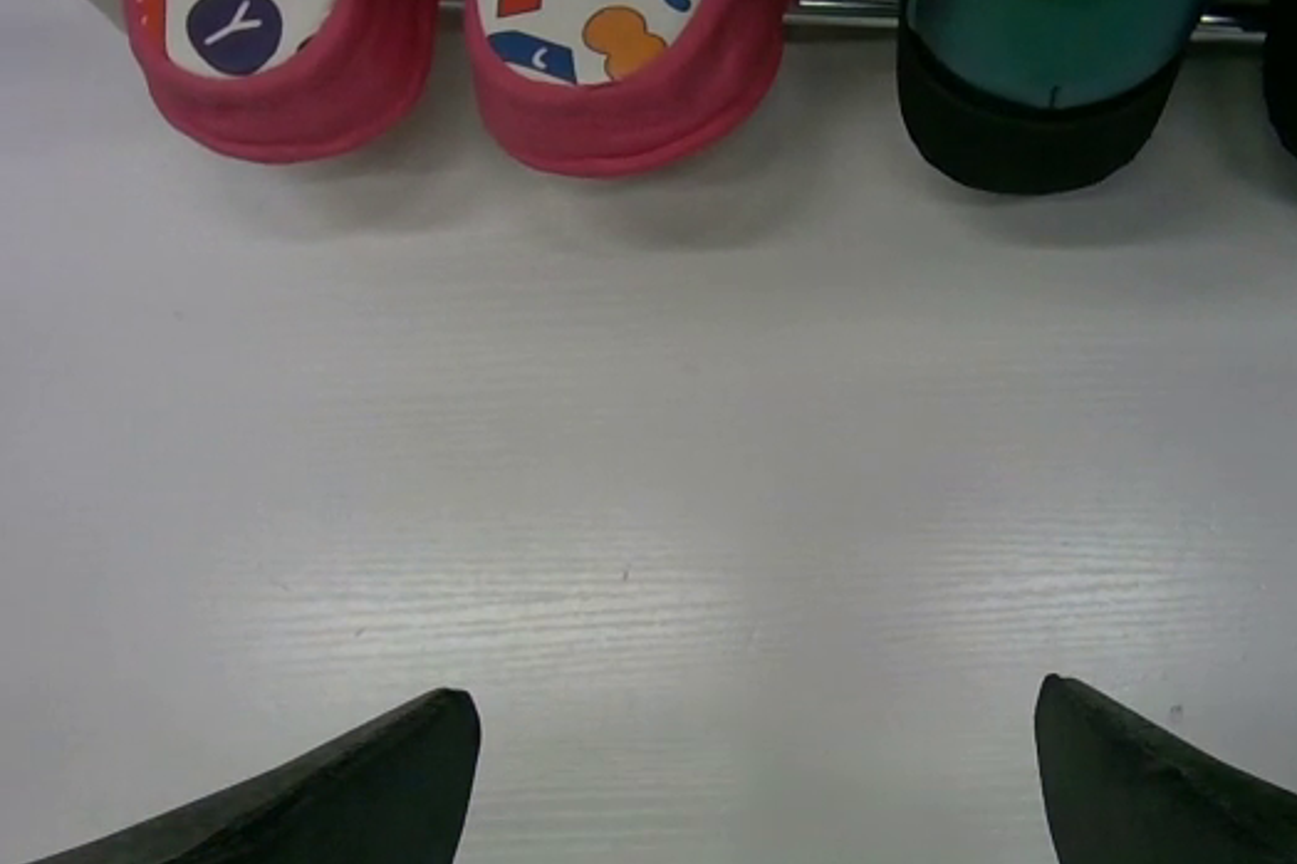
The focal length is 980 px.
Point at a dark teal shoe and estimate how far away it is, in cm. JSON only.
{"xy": [1033, 77], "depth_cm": 22.0}
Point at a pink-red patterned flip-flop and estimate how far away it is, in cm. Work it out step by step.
Position in the image: (602, 75)
Opposite edges: (476, 76), (773, 76)
Size in the image = 773 − 476 = 297 px
True size ≈ 7.7 cm
Depth = focal length × true size / size in the image = 980 × 7.7 / 297 = 25.4 cm
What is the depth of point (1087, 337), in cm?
29.2
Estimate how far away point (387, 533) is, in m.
0.30
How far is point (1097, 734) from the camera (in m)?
0.12
